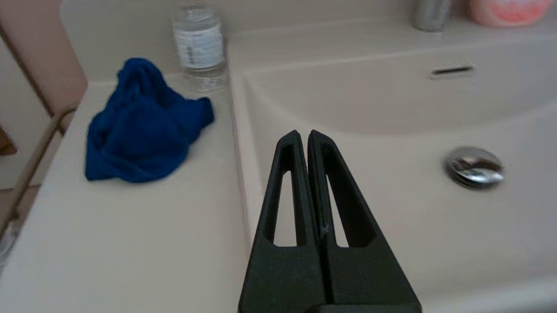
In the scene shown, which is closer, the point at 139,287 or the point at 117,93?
the point at 139,287

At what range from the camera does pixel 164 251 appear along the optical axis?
1.015 ft

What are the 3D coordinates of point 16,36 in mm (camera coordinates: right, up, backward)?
(-367, 168, -477)

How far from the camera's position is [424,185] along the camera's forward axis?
44.7cm

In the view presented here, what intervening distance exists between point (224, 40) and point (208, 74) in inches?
2.58

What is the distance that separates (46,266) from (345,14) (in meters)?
0.501

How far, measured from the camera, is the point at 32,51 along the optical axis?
1.632 feet

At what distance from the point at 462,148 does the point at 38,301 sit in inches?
19.99

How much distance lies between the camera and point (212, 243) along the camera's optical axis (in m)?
0.314

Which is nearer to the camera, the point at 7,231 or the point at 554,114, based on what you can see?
the point at 7,231

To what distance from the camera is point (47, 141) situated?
0.466 m

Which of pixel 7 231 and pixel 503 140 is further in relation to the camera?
pixel 503 140

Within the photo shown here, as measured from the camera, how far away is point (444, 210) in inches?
16.42

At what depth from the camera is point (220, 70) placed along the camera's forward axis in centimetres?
49.0

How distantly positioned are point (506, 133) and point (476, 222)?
17.7cm

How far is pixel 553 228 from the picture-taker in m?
0.388

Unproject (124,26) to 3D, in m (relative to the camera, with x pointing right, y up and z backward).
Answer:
(-0.218, 0.183, -0.484)

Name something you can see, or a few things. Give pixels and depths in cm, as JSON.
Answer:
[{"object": "crumpled dark blue towel", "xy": [141, 122], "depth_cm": 36.2}, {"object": "counter", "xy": [120, 253], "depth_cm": 31.0}, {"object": "sink basin", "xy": [517, 111], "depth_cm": 51.5}]
